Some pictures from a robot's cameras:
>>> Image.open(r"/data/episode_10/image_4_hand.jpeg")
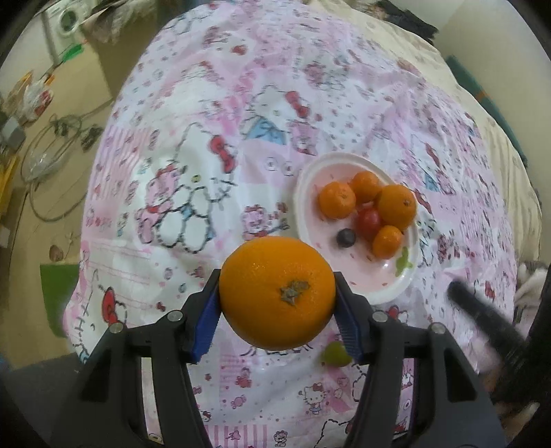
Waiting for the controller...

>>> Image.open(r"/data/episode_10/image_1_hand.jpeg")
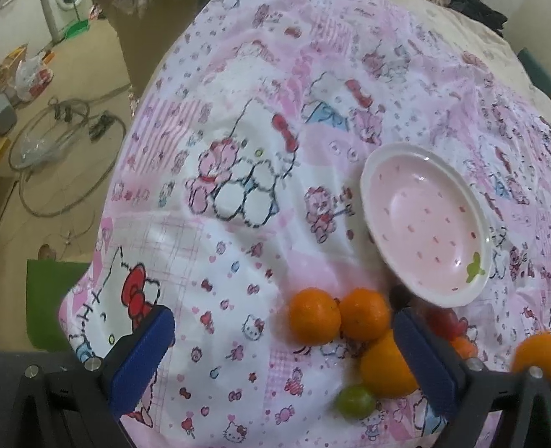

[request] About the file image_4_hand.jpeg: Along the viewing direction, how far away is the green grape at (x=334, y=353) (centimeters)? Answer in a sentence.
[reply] Measured from the camera, the green grape at (x=334, y=353) is 18.6 cm away.
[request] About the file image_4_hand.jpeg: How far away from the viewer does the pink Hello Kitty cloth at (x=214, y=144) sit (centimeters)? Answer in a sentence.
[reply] The pink Hello Kitty cloth at (x=214, y=144) is at a depth of 21.3 cm.
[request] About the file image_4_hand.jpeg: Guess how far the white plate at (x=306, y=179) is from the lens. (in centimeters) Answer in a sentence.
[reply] The distance between the lens and the white plate at (x=306, y=179) is 24.0 cm.
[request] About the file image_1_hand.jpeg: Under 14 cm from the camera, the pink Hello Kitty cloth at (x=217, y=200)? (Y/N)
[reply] N
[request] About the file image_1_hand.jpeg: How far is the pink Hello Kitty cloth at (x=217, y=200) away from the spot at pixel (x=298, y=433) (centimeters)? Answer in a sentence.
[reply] The vector from the pink Hello Kitty cloth at (x=217, y=200) to the spot at pixel (x=298, y=433) has a length of 20.0 cm.
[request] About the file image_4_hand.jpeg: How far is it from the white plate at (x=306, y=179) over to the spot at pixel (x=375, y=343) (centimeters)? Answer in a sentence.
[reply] The white plate at (x=306, y=179) and the spot at pixel (x=375, y=343) are 20.2 cm apart.
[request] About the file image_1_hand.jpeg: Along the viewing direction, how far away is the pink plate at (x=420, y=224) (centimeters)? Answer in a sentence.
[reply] The camera is separated from the pink plate at (x=420, y=224) by 26.4 cm.
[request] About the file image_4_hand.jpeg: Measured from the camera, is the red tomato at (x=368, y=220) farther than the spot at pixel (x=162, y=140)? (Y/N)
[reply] Y
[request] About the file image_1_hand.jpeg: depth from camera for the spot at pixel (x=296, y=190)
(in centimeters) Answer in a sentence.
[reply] The spot at pixel (x=296, y=190) lies at roughly 23.4 cm from the camera.
